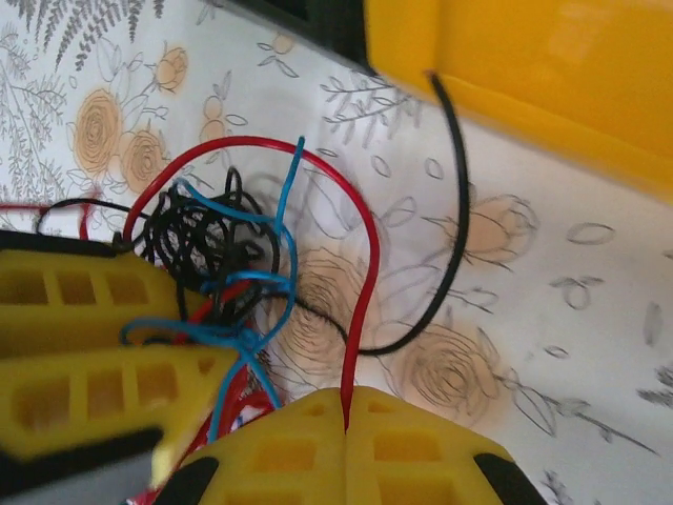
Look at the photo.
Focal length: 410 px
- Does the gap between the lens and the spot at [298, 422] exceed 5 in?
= no
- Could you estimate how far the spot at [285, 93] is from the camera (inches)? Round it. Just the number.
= 5
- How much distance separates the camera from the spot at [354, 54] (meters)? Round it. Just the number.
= 0.08
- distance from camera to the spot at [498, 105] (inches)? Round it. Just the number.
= 3
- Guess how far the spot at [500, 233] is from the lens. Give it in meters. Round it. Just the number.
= 0.10
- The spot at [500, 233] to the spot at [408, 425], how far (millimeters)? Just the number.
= 52
